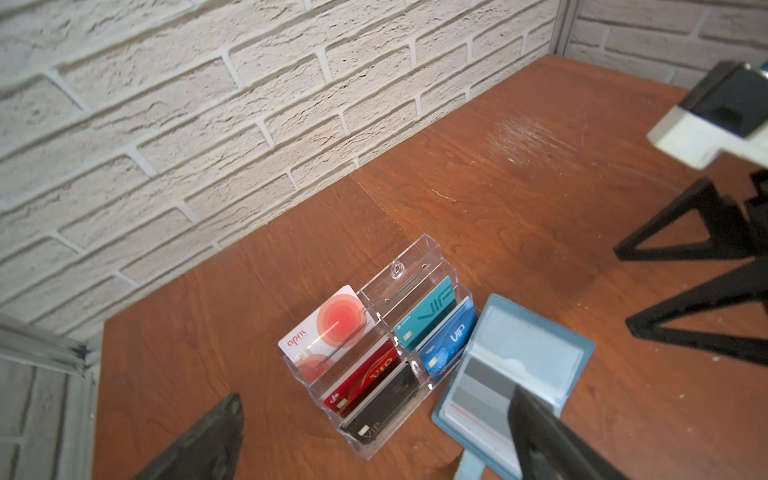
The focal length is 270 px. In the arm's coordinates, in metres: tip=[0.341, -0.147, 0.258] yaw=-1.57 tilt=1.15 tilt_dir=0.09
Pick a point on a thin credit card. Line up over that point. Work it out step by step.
Thin credit card: pixel (398, 391)
Going straight down, the gripper lands at: (422, 455)
Offset right in the image ≈ -0.018 m
Offset up in the image ≈ 0.052 m
Image right, in the arm's axes = (cos(yaw), sin(yaw)) = (cos(-1.57), sin(-1.57)) = (0.001, -1.000)
Image up, in the arm's axes = (-sin(yaw), cos(yaw)) = (1.000, 0.001)
Move = offset right × image right + offset up × image up = -0.018 × (0.001, -1.000) + 0.052 × (1.000, 0.001) = (0.052, 0.018) m
Goal = tip + move = (0.341, -0.147) + (0.052, 0.018) = (0.393, -0.129) m
Length of the move = √(0.052² + 0.018²) = 0.055 m
Lined up already (within 0.02 m)? 0.055 ≥ 0.02, so no
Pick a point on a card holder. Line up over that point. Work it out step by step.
Card holder: pixel (372, 382)
Going straight down, the gripper lands at: (422, 455)
Offset right in the image ≈ -0.046 m
Offset up in the image ≈ 0.060 m
Image right, in the arm's axes = (cos(yaw), sin(yaw)) = (cos(-1.57), sin(-1.57)) = (0.001, -1.000)
Image up, in the arm's axes = (-sin(yaw), cos(yaw)) = (1.000, 0.001)
Move = offset right × image right + offset up × image up = -0.046 × (0.001, -1.000) + 0.060 × (1.000, 0.001) = (0.060, 0.046) m
Goal = tip + move = (0.341, -0.147) + (0.060, 0.046) = (0.401, -0.101) m
Length of the move = √(0.060² + 0.046²) = 0.076 m
Lined up already (within 0.02 m)? 0.076 ≥ 0.02, so no
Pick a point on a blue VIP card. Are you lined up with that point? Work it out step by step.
Blue VIP card: pixel (428, 314)
Going straight down, the gripper lands at: (422, 455)
Offset right in the image ≈ 0.024 m
Offset up in the image ≈ 0.122 m
Image right, in the arm's axes = (cos(yaw), sin(yaw)) = (cos(-1.57), sin(-1.57)) = (0.001, -1.000)
Image up, in the arm's axes = (-sin(yaw), cos(yaw)) = (1.000, 0.001)
Move = offset right × image right + offset up × image up = 0.024 × (0.001, -1.000) + 0.122 × (1.000, 0.001) = (0.122, -0.024) m
Goal = tip + move = (0.341, -0.147) + (0.122, -0.024) = (0.463, -0.171) m
Length of the move = √(0.122² + (-0.024)²) = 0.124 m
Lined up (within 0.02 m)? 0.124 ≥ 0.02, so no
